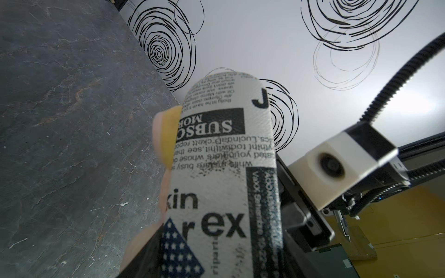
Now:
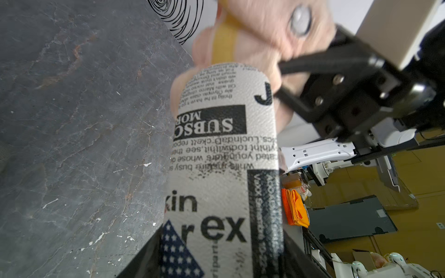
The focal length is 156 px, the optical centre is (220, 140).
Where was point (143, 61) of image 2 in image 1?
[136, 105]
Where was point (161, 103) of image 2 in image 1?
[146, 144]
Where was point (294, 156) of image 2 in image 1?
hidden
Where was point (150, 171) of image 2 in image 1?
[125, 211]
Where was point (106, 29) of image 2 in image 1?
[108, 77]
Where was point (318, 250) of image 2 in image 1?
out of view
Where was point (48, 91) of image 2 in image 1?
[43, 129]
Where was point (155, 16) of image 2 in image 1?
[152, 68]
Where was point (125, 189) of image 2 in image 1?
[97, 230]
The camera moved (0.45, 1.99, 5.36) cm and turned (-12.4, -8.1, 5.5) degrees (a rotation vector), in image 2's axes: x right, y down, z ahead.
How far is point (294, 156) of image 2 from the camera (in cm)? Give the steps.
Same point in image 1: hidden, so can't triangulate
Depth: about 41.5 cm
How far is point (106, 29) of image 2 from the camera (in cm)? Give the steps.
Same point in image 1: (108, 77)
Lens distortion: small, but non-square pixels can throw off triangulation
Depth: about 35.9 cm
